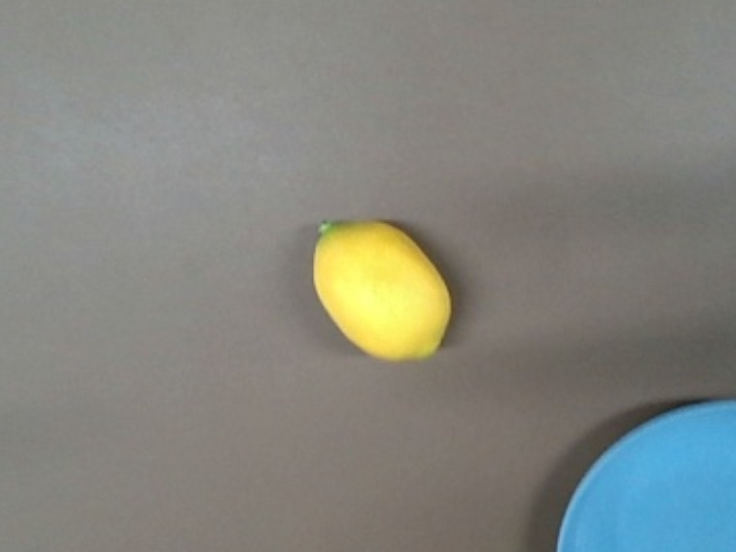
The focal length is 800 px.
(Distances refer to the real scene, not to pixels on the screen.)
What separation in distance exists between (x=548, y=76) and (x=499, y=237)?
3.69 inches

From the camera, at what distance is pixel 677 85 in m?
0.456

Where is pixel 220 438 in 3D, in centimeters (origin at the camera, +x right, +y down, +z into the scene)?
(-9.2, 10.2, 49.3)

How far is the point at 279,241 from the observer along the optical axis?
18.79 inches

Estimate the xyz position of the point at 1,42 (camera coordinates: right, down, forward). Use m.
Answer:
(-0.210, -0.133, 0.471)

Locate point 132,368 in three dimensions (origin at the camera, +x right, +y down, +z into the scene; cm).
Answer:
(-14.5, 5.7, 49.0)

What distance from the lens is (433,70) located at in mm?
462

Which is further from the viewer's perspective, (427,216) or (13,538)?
(13,538)

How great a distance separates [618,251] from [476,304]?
8.9 cm

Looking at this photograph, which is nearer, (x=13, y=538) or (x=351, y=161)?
(x=351, y=161)

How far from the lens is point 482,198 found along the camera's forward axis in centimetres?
46.9

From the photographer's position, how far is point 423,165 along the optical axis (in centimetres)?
46.8

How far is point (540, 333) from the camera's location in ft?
1.563

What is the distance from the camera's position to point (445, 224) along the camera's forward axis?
472 mm

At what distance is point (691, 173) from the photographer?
1.512 feet

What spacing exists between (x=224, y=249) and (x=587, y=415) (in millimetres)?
242

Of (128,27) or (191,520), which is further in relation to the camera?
(191,520)

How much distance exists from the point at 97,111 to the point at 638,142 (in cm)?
31.3

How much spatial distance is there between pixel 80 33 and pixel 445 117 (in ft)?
0.701

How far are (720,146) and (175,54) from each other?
0.317 meters

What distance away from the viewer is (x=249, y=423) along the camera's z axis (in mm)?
491
